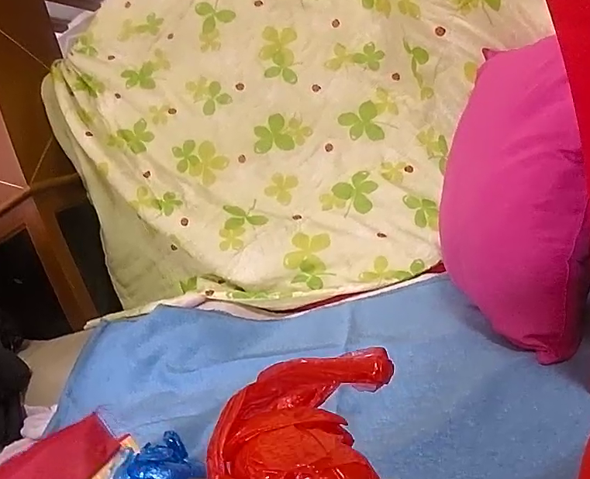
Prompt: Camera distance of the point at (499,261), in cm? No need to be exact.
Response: Roughly 47 cm

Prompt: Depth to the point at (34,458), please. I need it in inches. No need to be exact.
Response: Roughly 6 in

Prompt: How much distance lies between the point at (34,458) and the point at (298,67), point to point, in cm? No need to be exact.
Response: Roughly 103 cm

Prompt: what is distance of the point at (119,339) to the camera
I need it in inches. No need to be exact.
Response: Roughly 31 in

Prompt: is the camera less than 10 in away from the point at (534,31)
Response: No

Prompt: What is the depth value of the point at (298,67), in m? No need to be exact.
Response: Roughly 1.05 m

